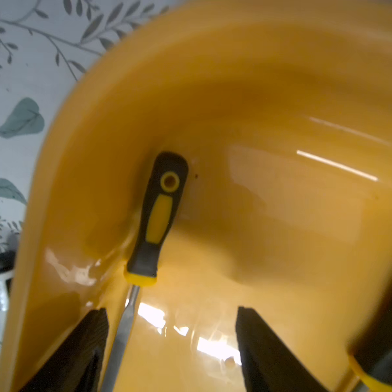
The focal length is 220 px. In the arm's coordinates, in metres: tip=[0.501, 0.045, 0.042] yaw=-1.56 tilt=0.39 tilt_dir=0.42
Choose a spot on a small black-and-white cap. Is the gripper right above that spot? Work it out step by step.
Small black-and-white cap: pixel (0, 268)
Where the gripper would land: (175, 290)
Offset right in the picture ≈ -0.097 m
Offset up in the picture ≈ 0.009 m
Picture right, in the arm's axes = (cos(yaw), sin(yaw)) = (cos(-1.56), sin(-1.56)) = (0.011, -1.000)
Picture up, in the arm's axes = (-sin(yaw), cos(yaw)) = (1.000, 0.011)
Move = offset right · picture right + offset up · picture up = -0.097 · (0.011, -1.000) + 0.009 · (1.000, 0.011) = (0.008, 0.097) m
Goal = tip + move = (0.501, 0.045) + (0.008, 0.097) = (0.509, 0.142) m
Distance to move = √(0.008² + 0.097²) = 0.097 m
Lined up (within 0.02 m)? 0.097 ≥ 0.02, so no
